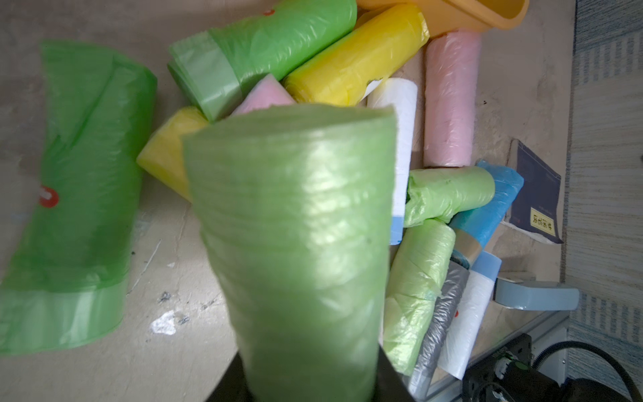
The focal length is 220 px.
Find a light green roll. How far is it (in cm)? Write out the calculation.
Pixel: (447, 191)
Endpoints: (446, 168), (450, 219)
Size in pixels = sqrt((450 - 446)^2 + (219 - 168)^2) = 51 px
Actual size: about 5.1 cm
Distance from the camera = focal length * actual size / size in pixels = 220 * 5.1 / 51 = 22.0 cm
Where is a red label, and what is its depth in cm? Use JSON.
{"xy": [48, 200], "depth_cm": 10.7}
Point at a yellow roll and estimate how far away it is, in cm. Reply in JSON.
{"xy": [362, 59], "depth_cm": 17.5}
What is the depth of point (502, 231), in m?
0.369
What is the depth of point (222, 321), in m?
0.182
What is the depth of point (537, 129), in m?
0.402
